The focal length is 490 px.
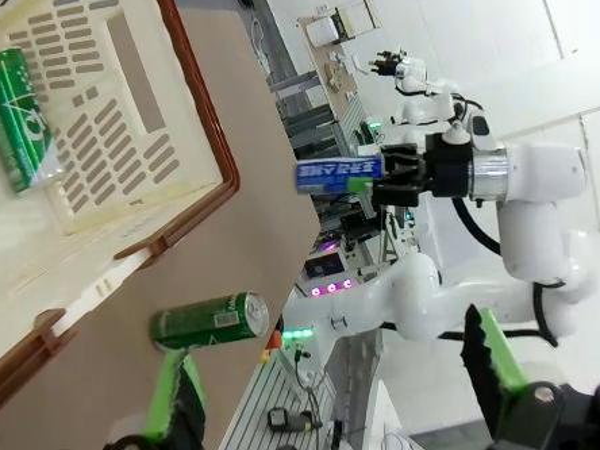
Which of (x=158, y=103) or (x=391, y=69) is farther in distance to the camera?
(x=391, y=69)

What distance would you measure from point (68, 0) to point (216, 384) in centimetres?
51.0

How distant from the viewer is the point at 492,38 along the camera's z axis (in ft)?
12.365

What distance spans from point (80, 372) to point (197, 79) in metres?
0.299

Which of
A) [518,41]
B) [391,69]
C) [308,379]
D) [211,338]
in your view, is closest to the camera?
[211,338]

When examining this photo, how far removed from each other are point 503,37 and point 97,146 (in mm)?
4128

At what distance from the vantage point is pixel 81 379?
43.0 centimetres

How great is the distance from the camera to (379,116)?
389.1cm

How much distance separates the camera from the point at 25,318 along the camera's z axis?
218 mm

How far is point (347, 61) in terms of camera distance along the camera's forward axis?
3457mm

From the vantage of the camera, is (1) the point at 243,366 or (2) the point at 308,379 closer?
(1) the point at 243,366

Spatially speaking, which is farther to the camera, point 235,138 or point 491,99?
point 491,99

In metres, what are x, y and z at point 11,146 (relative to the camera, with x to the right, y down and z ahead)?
(-0.254, -0.066, 0.375)

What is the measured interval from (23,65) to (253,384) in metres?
0.801

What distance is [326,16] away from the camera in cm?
260.0

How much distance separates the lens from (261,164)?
3.279 ft

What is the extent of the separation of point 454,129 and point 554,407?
60.5 cm

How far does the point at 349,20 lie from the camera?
2862 mm

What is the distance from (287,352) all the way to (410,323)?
31.1 centimetres

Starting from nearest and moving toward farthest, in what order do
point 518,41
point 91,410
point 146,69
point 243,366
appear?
point 146,69, point 91,410, point 243,366, point 518,41

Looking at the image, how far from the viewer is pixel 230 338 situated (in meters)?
0.524

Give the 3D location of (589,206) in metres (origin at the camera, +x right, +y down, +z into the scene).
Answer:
(2.771, -0.150, 4.119)

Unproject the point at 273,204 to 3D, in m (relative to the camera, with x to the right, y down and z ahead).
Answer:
(-0.054, -0.042, 1.009)
